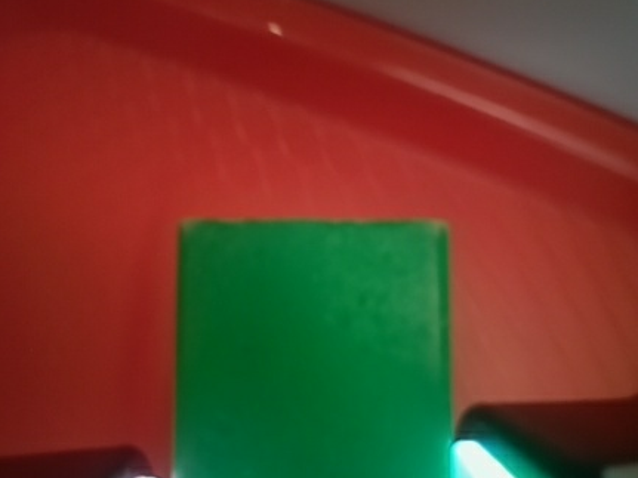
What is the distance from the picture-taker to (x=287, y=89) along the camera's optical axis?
0.113 meters

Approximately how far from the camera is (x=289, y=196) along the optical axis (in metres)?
0.112

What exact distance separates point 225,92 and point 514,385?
9.4 cm

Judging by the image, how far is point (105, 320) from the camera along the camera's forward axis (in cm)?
10.8

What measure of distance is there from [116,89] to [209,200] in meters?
0.034

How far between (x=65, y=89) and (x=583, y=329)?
0.133 m

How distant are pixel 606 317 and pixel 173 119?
0.110m

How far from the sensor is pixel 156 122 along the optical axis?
4.41 inches

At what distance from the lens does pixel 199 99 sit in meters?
0.113

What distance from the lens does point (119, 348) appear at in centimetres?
10.8

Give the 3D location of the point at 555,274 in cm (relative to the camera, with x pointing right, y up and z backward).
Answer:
(5.5, -0.8, -11.3)

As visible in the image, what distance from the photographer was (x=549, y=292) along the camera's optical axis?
112mm

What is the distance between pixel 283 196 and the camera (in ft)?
0.366

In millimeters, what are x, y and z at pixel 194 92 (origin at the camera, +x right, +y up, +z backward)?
(-28, 33, -113)

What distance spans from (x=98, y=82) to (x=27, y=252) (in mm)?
42

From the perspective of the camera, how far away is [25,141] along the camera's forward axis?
0.111 meters

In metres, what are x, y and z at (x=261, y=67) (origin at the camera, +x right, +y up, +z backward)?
(-0.013, 0.039, -0.112)

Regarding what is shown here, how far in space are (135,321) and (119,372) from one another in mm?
12
